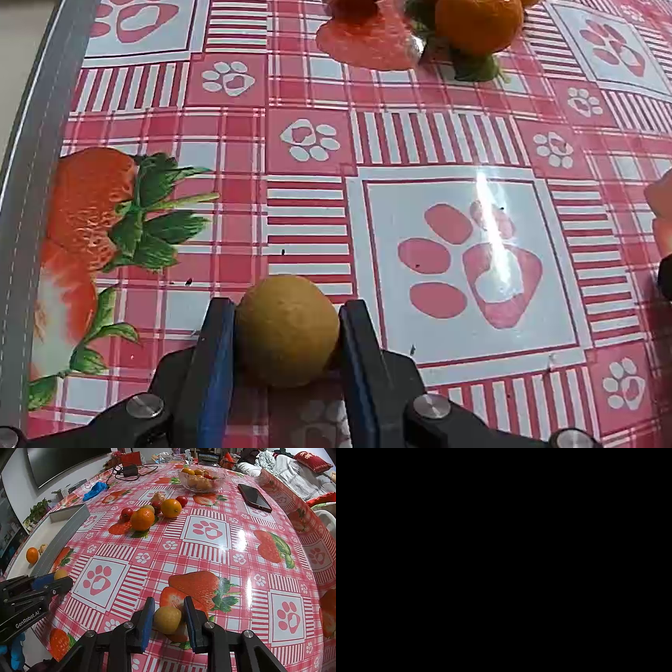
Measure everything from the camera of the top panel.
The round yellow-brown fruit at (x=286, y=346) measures 0.023 m across.
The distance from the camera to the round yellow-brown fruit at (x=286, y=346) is 0.102 m.
